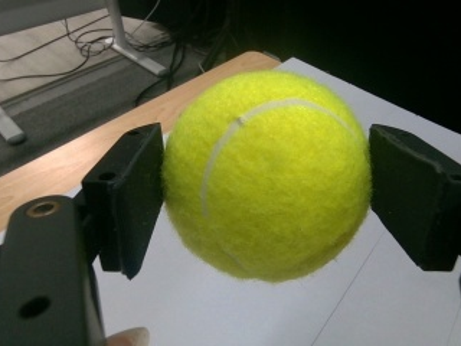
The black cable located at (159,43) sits 199.6 centimetres from the camera.
